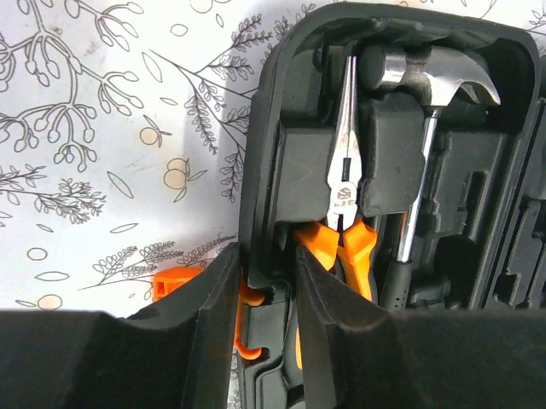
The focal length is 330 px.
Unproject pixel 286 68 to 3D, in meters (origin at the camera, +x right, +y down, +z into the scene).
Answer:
(0.004, -0.050, 0.117)

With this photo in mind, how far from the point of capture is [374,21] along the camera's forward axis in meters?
0.119

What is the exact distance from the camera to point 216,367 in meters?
0.077

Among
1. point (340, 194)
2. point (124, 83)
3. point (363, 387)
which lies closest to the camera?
point (363, 387)

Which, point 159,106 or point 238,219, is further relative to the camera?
point 238,219

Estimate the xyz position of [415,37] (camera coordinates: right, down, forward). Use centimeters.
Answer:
(5.7, -6.9, 13.3)

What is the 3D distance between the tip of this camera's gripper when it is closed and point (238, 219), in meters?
0.021

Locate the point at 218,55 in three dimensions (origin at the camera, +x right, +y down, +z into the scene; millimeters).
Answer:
(-22, -61, 131)

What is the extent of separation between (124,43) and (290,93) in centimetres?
6.4

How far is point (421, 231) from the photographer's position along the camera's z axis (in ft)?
0.589

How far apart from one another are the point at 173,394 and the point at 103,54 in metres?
0.114

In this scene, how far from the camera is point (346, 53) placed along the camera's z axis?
135mm

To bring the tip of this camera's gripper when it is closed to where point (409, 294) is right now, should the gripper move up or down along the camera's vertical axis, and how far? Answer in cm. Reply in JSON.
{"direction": "down", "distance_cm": 3.2}

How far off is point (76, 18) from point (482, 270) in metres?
0.227

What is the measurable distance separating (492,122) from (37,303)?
9.07 inches

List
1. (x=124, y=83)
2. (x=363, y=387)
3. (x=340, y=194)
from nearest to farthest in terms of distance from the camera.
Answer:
(x=363, y=387)
(x=124, y=83)
(x=340, y=194)

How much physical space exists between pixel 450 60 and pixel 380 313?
12.4 centimetres

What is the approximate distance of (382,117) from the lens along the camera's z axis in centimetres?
13.7

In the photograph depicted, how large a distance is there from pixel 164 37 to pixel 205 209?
7.0 cm

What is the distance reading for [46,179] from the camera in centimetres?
12.2

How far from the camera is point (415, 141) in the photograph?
14.8cm

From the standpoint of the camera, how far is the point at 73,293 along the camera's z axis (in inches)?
5.47

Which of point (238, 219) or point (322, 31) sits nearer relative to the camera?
point (322, 31)

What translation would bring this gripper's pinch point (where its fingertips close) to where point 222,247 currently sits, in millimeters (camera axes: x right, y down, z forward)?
(-21, 0, 9)

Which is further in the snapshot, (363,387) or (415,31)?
(415,31)

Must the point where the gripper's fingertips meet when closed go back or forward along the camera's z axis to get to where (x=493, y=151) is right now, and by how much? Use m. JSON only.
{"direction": "forward", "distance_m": 0.021}

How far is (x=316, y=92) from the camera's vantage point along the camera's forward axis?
14.1 centimetres
